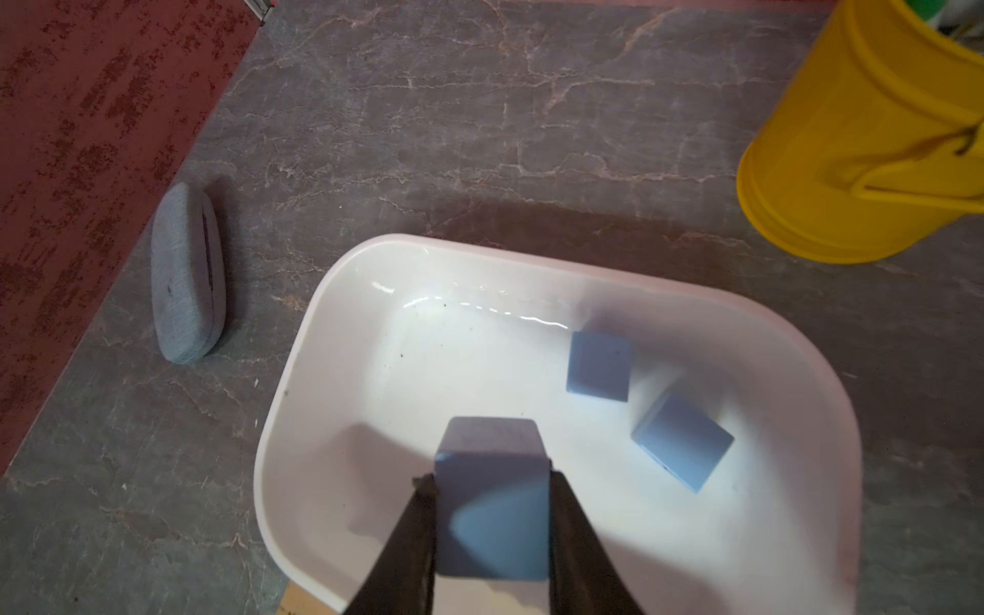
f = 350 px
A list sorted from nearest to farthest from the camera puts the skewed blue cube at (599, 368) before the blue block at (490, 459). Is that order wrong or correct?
wrong
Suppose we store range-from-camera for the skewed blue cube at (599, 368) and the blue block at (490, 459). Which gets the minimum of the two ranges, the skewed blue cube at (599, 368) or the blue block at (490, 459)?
the blue block
